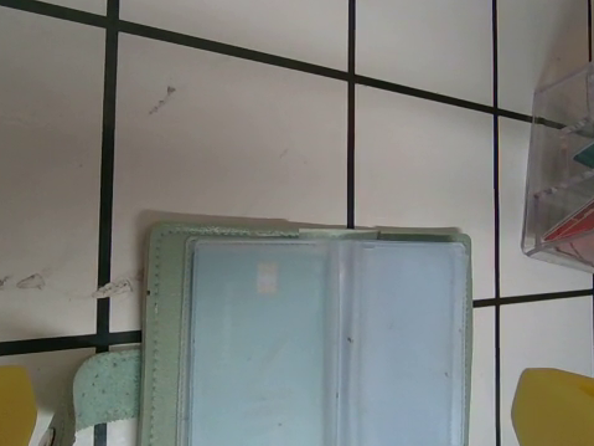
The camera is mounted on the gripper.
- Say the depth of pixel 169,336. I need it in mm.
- 158 mm
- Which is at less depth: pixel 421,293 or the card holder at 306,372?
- The card holder at 306,372
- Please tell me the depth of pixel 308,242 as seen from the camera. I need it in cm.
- 19.1 cm
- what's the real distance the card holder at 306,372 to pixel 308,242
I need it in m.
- 0.049 m
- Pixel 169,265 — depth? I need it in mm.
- 160 mm
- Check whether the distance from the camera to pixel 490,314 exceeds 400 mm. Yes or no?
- No
